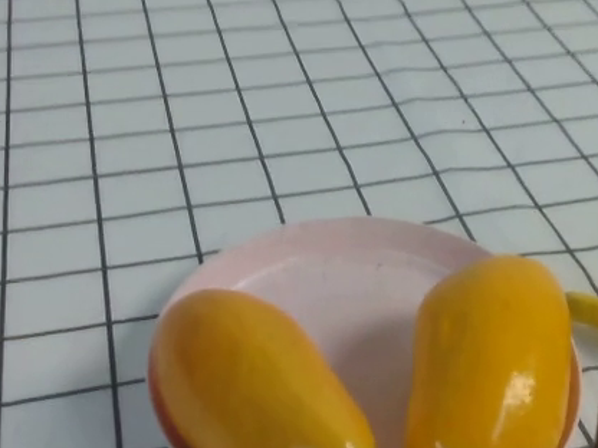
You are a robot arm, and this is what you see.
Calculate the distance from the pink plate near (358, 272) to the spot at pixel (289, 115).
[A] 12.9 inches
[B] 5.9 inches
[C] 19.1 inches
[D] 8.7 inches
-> B
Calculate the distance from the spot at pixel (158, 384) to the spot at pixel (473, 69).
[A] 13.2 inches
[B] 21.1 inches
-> A
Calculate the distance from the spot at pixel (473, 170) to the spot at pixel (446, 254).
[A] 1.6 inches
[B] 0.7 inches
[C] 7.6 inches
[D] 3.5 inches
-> D
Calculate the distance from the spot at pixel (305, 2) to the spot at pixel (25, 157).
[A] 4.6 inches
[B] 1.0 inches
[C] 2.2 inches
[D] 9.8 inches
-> D
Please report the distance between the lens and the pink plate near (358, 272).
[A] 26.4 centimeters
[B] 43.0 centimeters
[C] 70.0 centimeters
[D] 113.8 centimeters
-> B
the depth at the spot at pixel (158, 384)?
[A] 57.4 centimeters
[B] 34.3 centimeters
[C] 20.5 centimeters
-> B
